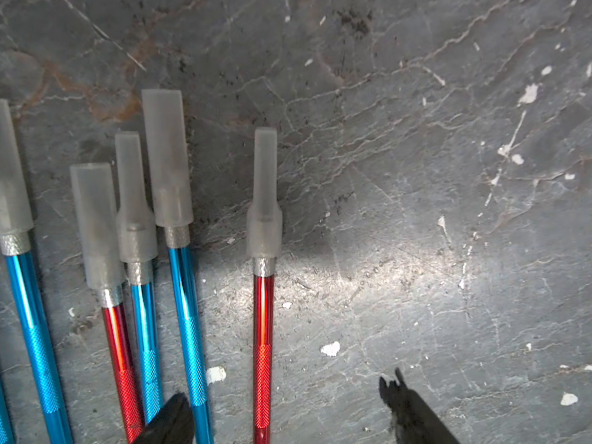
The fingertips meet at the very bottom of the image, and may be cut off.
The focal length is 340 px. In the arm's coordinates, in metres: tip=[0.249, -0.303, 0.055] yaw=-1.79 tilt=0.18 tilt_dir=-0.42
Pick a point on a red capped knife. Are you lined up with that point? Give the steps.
Red capped knife: at (262, 355)
Where the gripper would land: (289, 327)
Error right in the image: about -0.011 m
Error up in the image: about -0.007 m
Image right, in the arm's axes = (cos(yaw), sin(yaw)) = (cos(-1.79), sin(-1.79)) = (-0.217, -0.976)
Image up, in the arm's axes = (-sin(yaw), cos(yaw)) = (0.976, -0.217)
Move = error right * image right + error up * image up = -0.011 * (-0.217, -0.976) + (-0.007) * (0.976, -0.217) = (-0.004, 0.012) m
New position = tip + move = (0.249, -0.303) + (-0.004, 0.012) = (0.245, -0.291) m
Distance to move = sqrt((-0.004)^2 + 0.012^2) = 0.013 m
Lined up (within 0.02 m)? 0.013 < 0.02, so yes
